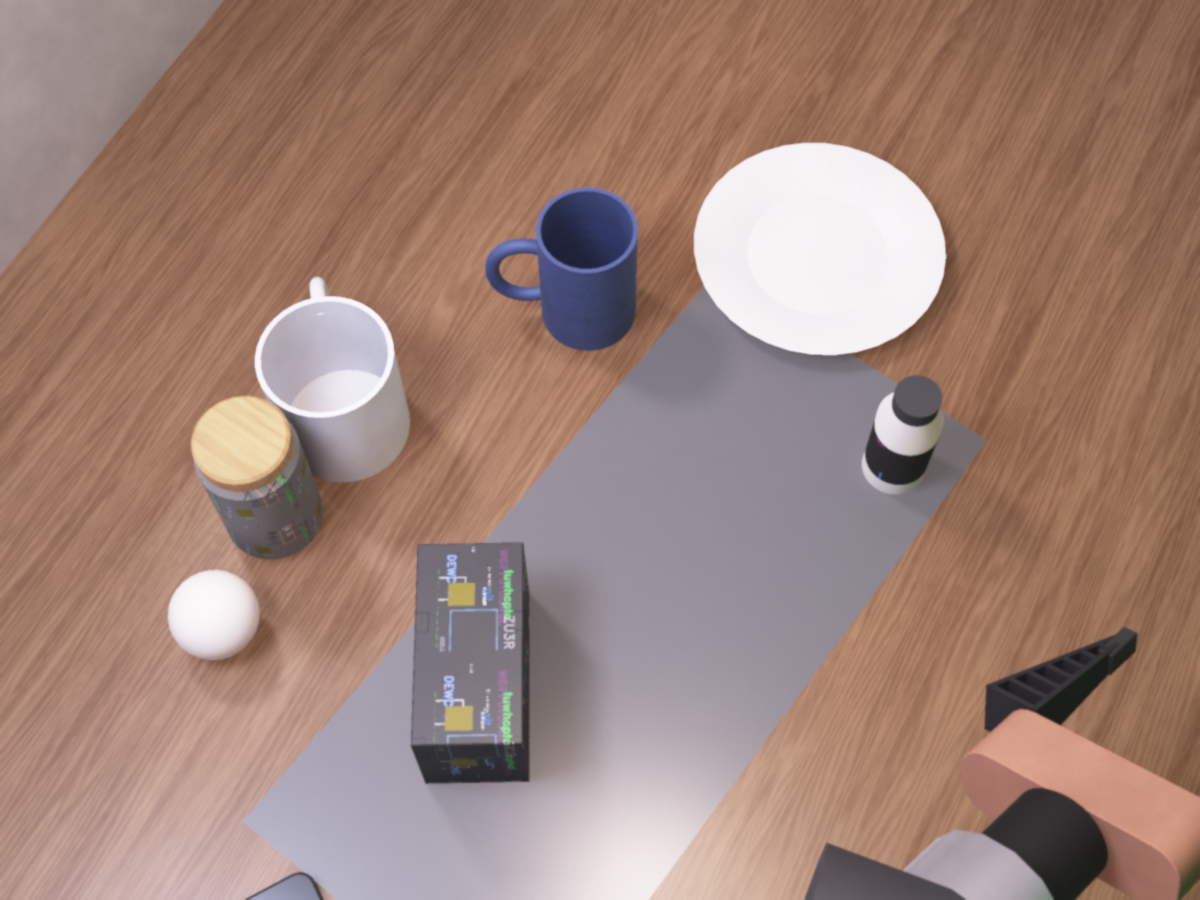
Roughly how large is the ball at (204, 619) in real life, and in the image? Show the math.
Actual span ≈ 5.5 cm
Edges: (173, 635), (254, 595)
Span in the image = √((254 − 173)² + (635 − 595)²) = 90 px
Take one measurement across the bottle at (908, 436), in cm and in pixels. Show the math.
Actual span ≈ 4.2 cm
Edges: (874, 423), (935, 446)
Span in the image = √((935 − 874)² + (446 − 423)²) = 65 px
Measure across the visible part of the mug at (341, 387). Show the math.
Actual span ≈ 12.5 cm
Edges: (292, 306), (388, 464)
Span in the image = √((388 − 292)² + (464 − 306)²) = 185 px
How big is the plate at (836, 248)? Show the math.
Actual span ≈ 17.9 cm
Edges: (694, 243), (944, 253)
Span in the image = √((944 − 694)² + (253 − 243)²) = 250 px
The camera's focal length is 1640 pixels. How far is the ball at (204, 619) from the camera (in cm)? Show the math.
Depth = focal length × actual span ÷ span in the image = 1640 × 5.5 ÷ 90 = 100.2 cm
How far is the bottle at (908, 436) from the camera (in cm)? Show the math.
Depth = focal length × actual span ÷ span in the image = 1640 × 4.2 ÷ 65 = 106.0 cm
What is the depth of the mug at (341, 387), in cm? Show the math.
Depth = focal length × actual span ÷ span in the image = 1640 × 12.5 ÷ 185 = 110.8 cm
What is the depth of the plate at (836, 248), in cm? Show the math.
Depth = focal length × actual span ÷ span in the image = 1640 × 17.9 ÷ 250 = 117.4 cm
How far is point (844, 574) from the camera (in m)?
1.083
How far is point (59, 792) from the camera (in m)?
1.022
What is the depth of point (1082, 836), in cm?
78.8
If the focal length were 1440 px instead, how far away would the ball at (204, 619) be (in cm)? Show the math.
Depth = focal length × actual span ÷ span in the image = 1440 × 5.5 ÷ 90 = 88.0 cm
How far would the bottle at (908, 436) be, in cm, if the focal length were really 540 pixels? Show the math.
Depth = focal length × actual span ÷ span in the image = 540 × 4.2 ÷ 65 = 34.9 cm
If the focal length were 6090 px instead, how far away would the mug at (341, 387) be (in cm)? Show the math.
Depth = focal length × actual span ÷ span in the image = 6090 × 12.5 ÷ 185 = 411.5 cm
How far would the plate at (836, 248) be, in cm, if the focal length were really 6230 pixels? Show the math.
Depth = focal length × actual span ÷ span in the image = 6230 × 17.9 ÷ 250 = 446.1 cm
